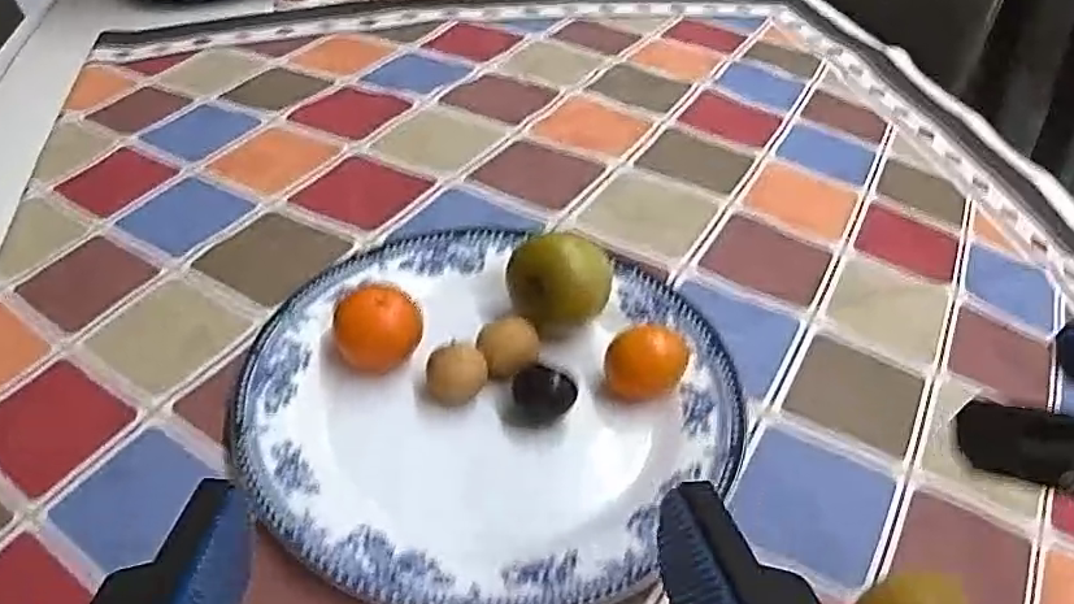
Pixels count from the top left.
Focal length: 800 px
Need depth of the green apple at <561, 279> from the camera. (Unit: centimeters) 35.3 centimeters
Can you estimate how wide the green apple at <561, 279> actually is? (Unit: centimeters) 4.8 centimeters
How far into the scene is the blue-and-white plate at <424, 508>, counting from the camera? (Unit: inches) 11.9 inches
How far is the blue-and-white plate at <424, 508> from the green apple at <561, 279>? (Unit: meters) 0.118 meters
